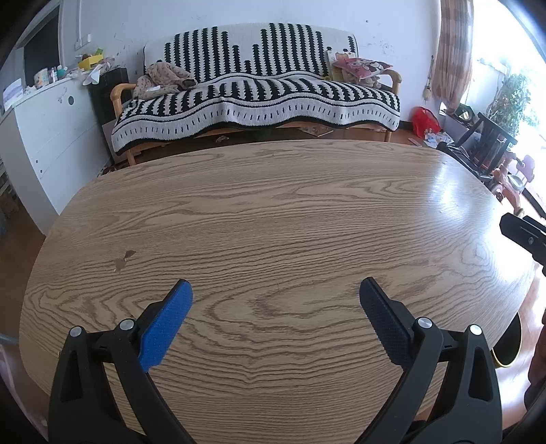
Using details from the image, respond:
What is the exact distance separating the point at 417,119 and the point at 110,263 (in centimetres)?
272.0

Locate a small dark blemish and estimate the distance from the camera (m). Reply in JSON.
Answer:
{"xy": [123, 259], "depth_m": 0.240}

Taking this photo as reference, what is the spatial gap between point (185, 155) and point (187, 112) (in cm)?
58.5

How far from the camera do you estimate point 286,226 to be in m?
0.285

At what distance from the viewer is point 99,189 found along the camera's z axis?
1.199 ft

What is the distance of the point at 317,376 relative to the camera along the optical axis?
0.505 ft

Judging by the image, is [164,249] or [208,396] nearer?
[208,396]

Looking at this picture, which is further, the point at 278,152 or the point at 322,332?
the point at 278,152

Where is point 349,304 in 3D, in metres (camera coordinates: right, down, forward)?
(0.082, 0.090, 0.205)

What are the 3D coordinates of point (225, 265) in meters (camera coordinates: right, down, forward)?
(-0.057, 0.052, 0.242)

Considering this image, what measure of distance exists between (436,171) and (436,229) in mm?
249

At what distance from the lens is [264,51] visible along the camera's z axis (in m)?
1.118

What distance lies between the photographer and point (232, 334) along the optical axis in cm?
18.4

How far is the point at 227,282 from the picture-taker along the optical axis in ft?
0.740

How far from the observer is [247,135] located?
1.490 meters

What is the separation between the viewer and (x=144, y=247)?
0.256 metres

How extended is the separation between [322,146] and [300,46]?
128.3cm

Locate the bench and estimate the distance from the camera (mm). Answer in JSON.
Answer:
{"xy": [256, 105], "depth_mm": 890}

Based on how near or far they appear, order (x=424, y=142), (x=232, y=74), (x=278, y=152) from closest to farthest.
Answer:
(x=278, y=152) < (x=232, y=74) < (x=424, y=142)
